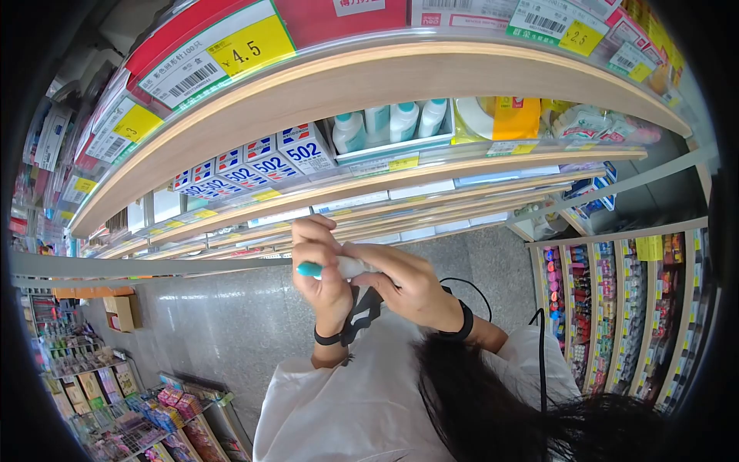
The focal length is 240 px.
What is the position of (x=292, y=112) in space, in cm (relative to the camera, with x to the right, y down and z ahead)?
(-4.4, -6.8, 12.2)

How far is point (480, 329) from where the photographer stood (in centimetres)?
28.4

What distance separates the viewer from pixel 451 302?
26.2 cm

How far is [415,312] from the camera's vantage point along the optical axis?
0.233 meters

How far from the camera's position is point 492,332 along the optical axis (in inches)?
11.45

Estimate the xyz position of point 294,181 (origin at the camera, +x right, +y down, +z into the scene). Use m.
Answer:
(-0.088, -0.057, 0.274)

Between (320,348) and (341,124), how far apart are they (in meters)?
0.292

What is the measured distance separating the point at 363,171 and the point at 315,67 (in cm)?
17.9

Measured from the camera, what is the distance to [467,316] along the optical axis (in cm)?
27.2

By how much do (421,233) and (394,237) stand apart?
0.150 meters

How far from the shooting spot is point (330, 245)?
211 mm

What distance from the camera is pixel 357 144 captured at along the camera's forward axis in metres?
0.265

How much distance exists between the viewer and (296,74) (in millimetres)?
94

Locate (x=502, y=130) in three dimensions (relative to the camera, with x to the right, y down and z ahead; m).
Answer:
(0.175, -0.127, 0.251)

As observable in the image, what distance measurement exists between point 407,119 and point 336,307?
0.673ft

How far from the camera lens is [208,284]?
1461 millimetres

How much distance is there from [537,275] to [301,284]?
60.66 inches
